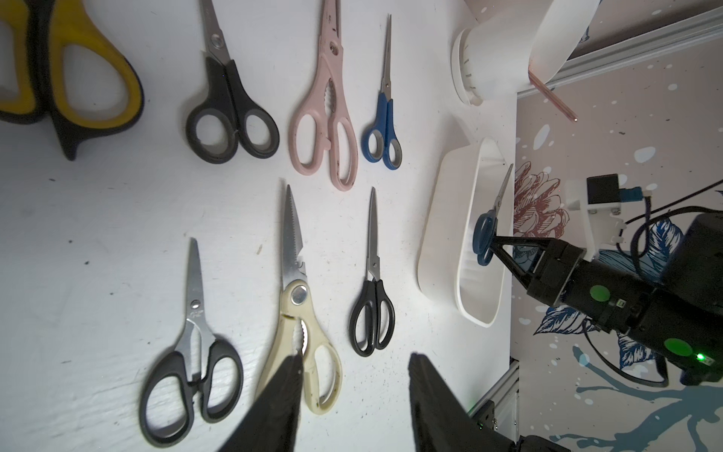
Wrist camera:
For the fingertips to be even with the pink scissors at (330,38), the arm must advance 8.6 inches.
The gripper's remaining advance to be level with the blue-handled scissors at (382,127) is 9.4 inches.
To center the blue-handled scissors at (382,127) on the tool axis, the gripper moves 1.2 inches right and 1.8 inches up.
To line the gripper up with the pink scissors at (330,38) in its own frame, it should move 1.0 inches left and 4.8 inches up.
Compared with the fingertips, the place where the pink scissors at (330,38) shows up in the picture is higher.
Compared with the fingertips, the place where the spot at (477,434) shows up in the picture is lower.
